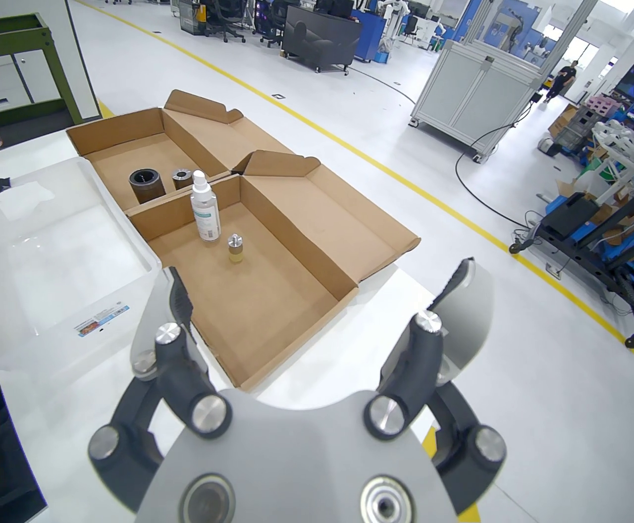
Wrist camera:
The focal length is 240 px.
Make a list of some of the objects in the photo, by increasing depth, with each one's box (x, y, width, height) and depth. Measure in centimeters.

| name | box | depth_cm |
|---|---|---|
| white spray bottle | [191, 170, 30, 72] | 37.6 |
| small brass metal cylinder | [228, 233, 15, 30] | 40.2 |
| open cardboard box | [129, 151, 291, 238] | 44.5 |
| open cardboard box | [67, 90, 225, 121] | 53.9 |
| black office chair | [260, 0, 40, 48] | 339.1 |
| blue cabinet | [352, 10, 34, 51] | 374.4 |
| black office chair | [403, 15, 15, 30] | 626.2 |

